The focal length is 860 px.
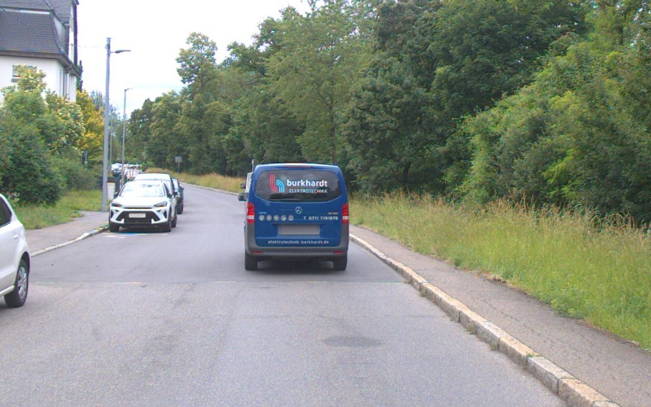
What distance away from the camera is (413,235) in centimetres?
2114

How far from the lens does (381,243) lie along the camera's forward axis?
69.1ft

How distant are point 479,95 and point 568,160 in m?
19.3

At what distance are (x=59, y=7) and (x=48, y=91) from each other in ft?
40.0

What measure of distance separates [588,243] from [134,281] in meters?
7.26

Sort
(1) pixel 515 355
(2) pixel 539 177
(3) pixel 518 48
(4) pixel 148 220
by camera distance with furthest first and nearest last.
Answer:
(3) pixel 518 48
(4) pixel 148 220
(2) pixel 539 177
(1) pixel 515 355

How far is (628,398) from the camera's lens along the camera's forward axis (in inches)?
232

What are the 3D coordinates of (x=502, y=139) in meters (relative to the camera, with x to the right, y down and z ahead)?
(4.78, -1.65, 23.02)

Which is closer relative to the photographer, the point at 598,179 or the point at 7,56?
the point at 598,179

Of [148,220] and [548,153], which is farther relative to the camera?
[148,220]

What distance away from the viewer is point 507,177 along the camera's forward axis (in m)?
23.1

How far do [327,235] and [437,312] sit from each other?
4.02m

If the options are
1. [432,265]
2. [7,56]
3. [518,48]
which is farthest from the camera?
[7,56]

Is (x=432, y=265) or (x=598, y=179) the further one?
(x=598, y=179)

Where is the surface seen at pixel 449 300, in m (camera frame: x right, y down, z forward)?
(1.63, 1.21, 11.21)

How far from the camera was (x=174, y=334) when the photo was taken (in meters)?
8.87

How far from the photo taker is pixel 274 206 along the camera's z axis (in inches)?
568

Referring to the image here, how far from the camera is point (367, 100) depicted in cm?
4065

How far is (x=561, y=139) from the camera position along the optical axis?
60.5 feet

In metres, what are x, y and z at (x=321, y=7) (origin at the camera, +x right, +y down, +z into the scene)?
(-0.27, -12.30, 56.46)

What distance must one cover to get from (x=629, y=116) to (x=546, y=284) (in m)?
6.65

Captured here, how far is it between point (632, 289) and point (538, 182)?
10138 mm

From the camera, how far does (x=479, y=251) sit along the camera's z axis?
52.5ft
